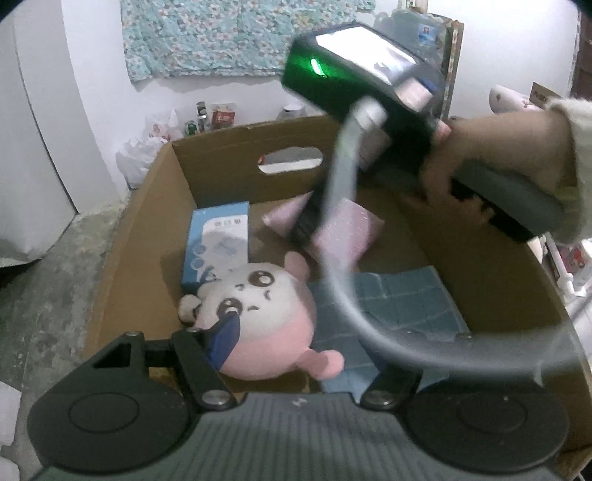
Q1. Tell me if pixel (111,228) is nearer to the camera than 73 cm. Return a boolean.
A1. False

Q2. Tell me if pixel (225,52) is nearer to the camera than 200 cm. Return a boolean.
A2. True

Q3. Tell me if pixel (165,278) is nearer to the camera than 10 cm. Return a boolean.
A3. False

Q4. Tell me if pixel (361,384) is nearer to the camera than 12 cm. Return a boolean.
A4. False

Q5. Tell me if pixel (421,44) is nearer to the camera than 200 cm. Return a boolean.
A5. True

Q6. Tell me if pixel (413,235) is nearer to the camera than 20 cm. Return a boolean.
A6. False

